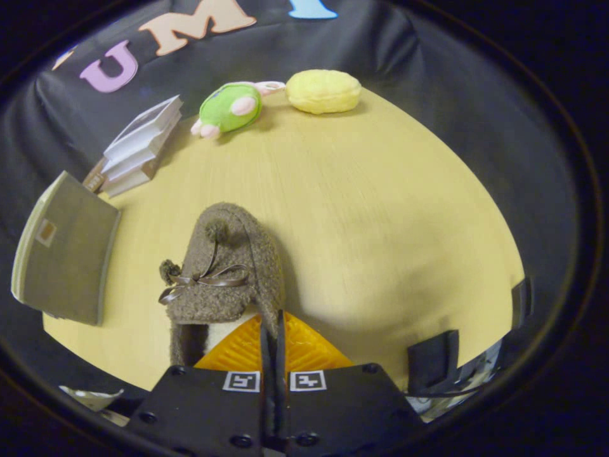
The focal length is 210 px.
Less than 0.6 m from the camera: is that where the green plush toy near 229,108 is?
Yes.
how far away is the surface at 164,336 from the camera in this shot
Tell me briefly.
Looks like 0.188 m.
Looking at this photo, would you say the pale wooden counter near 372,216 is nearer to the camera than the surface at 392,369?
No.
